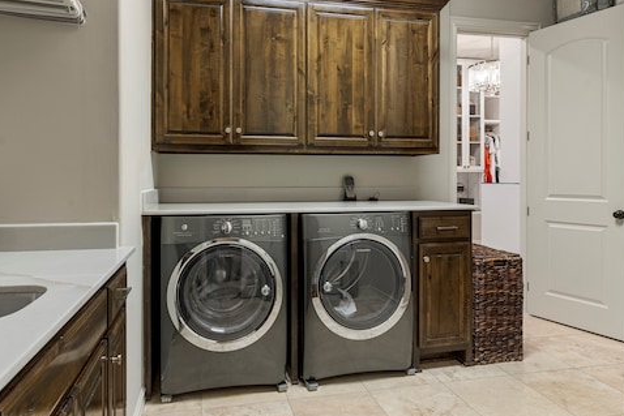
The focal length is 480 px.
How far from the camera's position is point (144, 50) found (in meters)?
2.35

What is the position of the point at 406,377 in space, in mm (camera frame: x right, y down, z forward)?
(521, 939, 2746)

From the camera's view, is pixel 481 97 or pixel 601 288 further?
pixel 481 97

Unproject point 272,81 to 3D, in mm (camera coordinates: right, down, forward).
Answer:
(-233, -738, 2732)

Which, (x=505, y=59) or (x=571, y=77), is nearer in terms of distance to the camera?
(x=571, y=77)

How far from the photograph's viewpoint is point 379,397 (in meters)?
2.51

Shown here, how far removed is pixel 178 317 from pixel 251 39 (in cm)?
157

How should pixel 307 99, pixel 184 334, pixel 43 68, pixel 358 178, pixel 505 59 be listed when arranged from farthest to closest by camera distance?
pixel 505 59, pixel 358 178, pixel 307 99, pixel 184 334, pixel 43 68

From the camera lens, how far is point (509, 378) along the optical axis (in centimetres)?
274

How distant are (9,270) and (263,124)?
1.65 m

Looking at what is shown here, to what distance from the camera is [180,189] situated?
3.01 meters

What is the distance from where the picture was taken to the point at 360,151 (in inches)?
117

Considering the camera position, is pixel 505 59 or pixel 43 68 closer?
pixel 43 68

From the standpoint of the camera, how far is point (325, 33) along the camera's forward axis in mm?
2793

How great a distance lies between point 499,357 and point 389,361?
72 cm

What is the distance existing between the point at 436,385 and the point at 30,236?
2.11 m

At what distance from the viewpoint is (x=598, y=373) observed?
2820mm

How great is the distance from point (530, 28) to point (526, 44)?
125 mm

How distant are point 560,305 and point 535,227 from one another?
58cm

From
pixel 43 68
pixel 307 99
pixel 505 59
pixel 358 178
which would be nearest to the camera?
pixel 43 68

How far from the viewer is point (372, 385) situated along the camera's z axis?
264cm

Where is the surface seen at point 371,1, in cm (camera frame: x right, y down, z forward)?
(36, -125, 284)

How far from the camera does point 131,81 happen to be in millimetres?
1944
